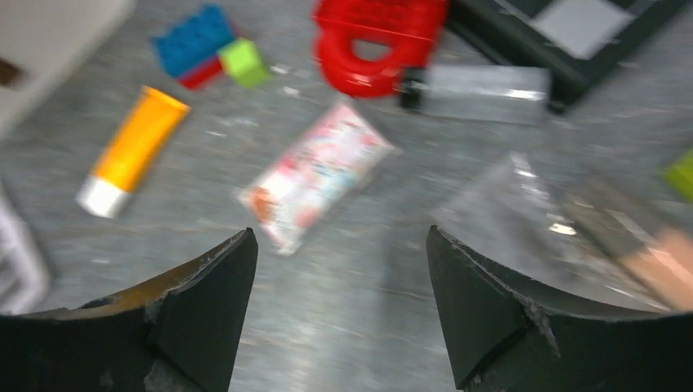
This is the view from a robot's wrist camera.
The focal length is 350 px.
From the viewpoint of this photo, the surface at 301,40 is 29.7 cm away.
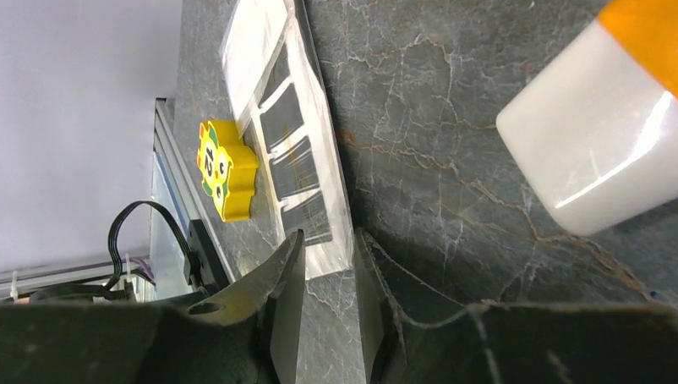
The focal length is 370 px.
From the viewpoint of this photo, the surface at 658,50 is 5.9 cm away.
